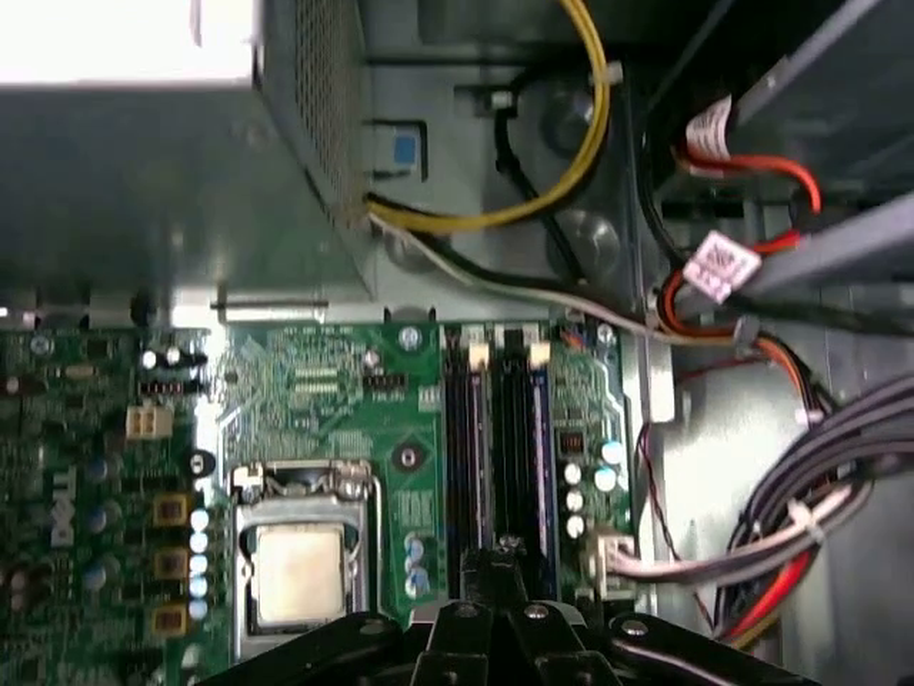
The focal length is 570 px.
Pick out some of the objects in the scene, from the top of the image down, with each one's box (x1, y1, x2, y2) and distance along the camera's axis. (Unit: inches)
yellow cable: [367, 0, 610, 234], 6.5 in
metal power supply box: [0, 0, 371, 302], 3.4 in
red cable: [684, 147, 823, 214], 5.6 in
red cable: [753, 229, 803, 254], 5.9 in
green computer motherboard: [0, 322, 633, 686], 7.6 in
black cable bundle: [715, 376, 914, 635], 5.9 in
silver CPU processor: [231, 460, 381, 660], 7.7 in
red cable: [728, 552, 813, 637], 6.1 in
yellow cable: [728, 612, 778, 650], 6.0 in

